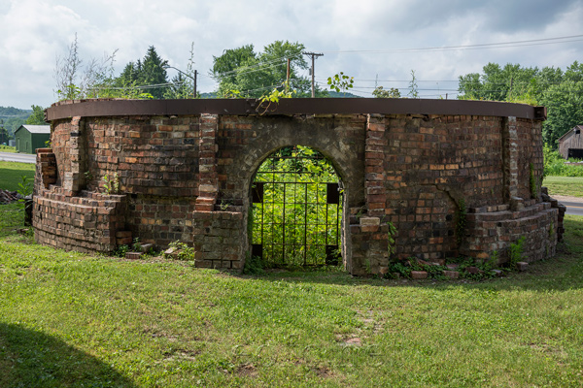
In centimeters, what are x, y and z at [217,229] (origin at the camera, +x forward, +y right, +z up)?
(691, -112, -54)

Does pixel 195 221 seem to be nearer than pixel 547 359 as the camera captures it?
No

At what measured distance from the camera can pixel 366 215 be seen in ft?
22.8

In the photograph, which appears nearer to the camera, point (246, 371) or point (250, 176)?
point (246, 371)

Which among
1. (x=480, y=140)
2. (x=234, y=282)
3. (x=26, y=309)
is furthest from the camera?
(x=480, y=140)

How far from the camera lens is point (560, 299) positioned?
5.95m

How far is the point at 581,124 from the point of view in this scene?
43875 millimetres

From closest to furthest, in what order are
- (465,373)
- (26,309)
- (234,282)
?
(465,373) → (26,309) → (234,282)

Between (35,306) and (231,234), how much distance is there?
273 centimetres

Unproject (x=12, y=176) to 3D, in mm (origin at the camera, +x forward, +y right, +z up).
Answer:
(22516, -13781, 887)

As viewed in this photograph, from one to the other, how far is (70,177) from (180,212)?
2258 millimetres

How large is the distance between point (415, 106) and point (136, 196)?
4778mm

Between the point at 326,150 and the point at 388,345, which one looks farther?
the point at 326,150

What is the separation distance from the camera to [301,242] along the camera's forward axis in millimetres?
8875

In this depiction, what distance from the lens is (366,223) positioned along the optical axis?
268 inches

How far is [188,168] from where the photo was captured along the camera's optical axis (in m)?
7.30

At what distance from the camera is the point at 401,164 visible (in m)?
7.20

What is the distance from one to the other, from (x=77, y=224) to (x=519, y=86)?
49.9 m

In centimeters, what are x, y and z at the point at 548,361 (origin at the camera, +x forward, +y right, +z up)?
(423, 238, -156)

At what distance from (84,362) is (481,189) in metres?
6.50

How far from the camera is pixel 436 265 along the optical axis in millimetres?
7250

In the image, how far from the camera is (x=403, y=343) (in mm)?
4535

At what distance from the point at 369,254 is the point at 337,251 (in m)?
1.49
